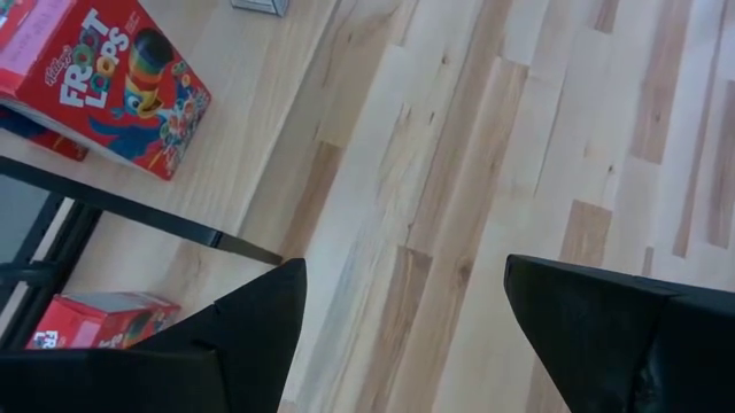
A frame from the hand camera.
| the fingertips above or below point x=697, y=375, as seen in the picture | above |
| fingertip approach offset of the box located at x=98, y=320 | 4.9 inches |
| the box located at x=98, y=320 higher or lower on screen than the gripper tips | lower |
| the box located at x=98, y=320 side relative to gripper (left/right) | left |
